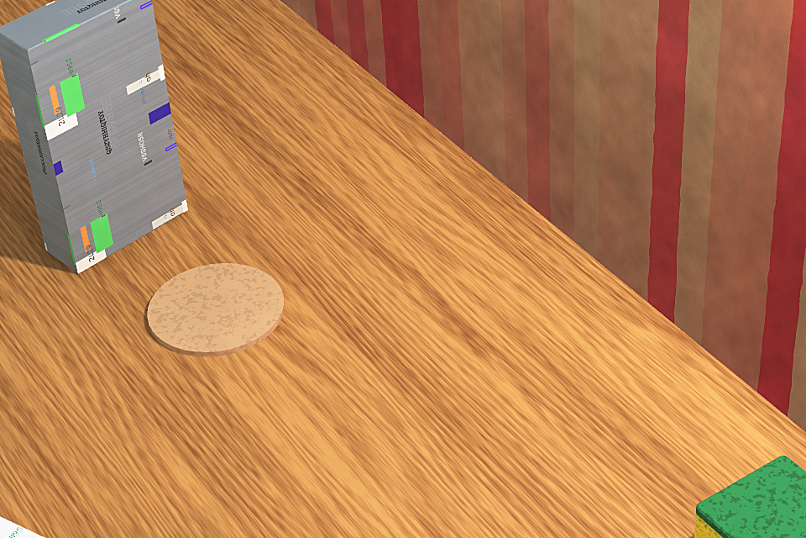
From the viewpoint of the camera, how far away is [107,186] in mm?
1160

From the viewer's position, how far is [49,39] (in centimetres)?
107.5

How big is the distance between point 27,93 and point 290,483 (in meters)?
0.30

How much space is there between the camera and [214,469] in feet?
3.37

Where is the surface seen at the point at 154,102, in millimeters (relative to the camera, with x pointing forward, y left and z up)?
(1158, 163, 110)

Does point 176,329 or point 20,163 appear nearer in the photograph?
point 176,329

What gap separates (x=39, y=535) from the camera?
3.261 ft

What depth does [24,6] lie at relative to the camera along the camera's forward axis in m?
1.46

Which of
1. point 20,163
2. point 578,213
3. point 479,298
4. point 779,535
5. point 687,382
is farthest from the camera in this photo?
point 578,213

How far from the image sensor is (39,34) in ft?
3.54

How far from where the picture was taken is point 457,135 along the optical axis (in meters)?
1.80

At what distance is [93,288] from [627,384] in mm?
360

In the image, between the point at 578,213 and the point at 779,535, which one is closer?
the point at 779,535

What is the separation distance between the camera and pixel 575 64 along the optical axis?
1.55 metres

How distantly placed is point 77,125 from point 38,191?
2.54 inches

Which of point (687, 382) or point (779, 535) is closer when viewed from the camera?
point (779, 535)

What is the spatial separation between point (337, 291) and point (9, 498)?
0.25 meters

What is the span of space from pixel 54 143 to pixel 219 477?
0.811 ft

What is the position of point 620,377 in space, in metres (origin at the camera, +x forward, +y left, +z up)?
(1.067, -0.132, -0.065)

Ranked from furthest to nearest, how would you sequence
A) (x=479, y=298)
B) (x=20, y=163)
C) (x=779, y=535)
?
(x=20, y=163) > (x=479, y=298) > (x=779, y=535)

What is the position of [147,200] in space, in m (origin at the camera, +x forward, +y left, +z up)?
(1.192, 0.173, 0.046)

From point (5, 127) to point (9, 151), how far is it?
0.03 m

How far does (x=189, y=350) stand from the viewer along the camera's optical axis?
1104mm
